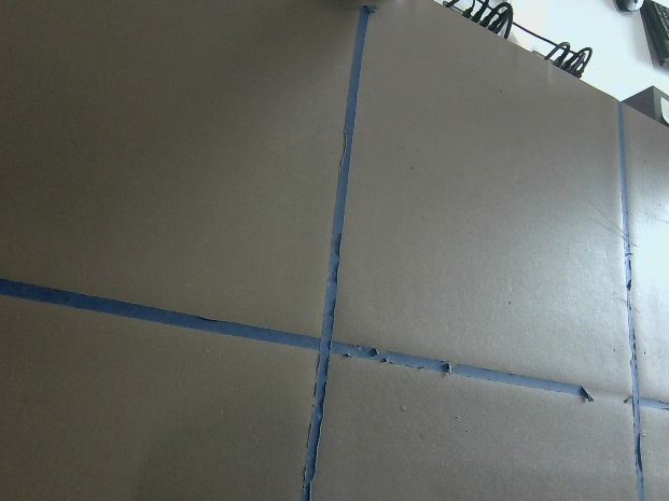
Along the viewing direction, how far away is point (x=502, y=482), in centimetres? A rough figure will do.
~46 cm.
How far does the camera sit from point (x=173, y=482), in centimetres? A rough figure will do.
~34 cm.
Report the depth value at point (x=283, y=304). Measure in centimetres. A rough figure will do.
~40 cm.
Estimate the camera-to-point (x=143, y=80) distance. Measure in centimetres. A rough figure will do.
~39 cm.
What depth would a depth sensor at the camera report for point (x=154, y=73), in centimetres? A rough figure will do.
~40 cm.
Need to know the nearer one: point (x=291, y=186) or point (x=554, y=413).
Point (x=291, y=186).
